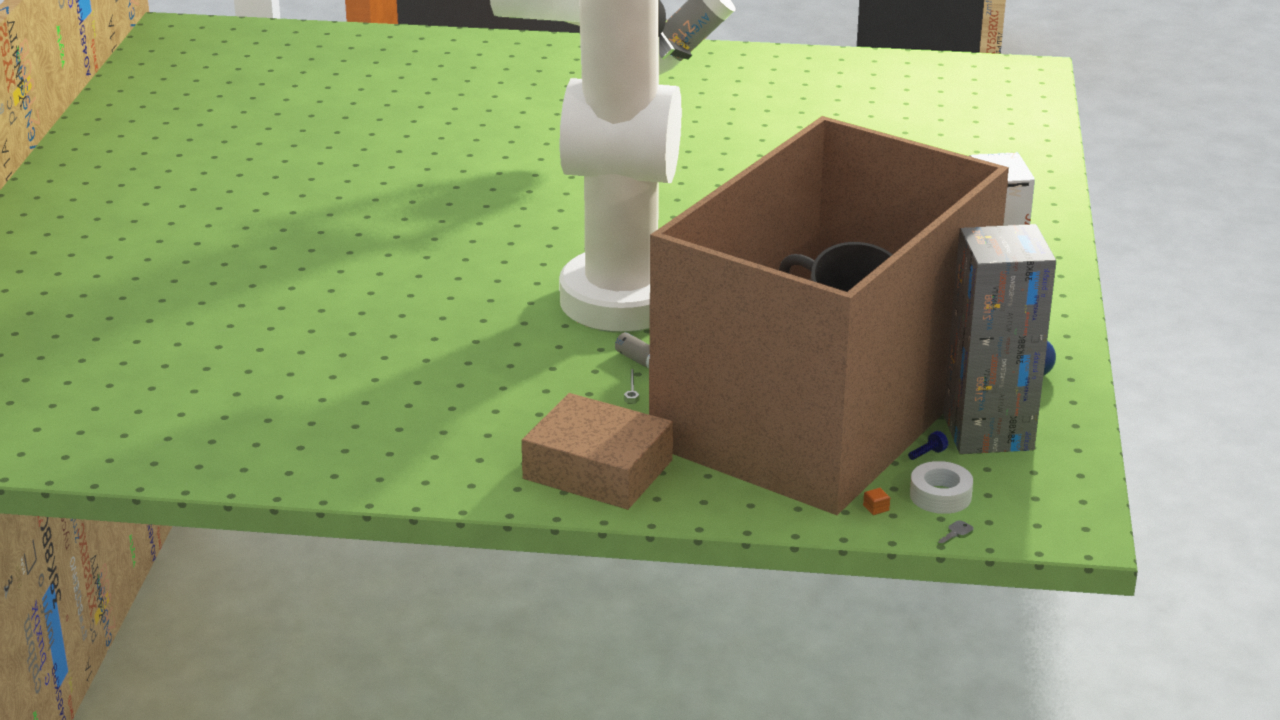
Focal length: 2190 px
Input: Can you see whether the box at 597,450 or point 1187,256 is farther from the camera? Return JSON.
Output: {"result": "point 1187,256"}
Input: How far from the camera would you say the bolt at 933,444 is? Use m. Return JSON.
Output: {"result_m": 2.01}
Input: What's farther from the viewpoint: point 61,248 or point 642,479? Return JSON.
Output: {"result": "point 61,248"}
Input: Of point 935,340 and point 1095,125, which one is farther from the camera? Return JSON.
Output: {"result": "point 1095,125"}
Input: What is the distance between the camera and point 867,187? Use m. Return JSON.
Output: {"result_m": 2.12}
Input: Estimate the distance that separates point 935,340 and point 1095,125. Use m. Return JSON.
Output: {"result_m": 2.49}
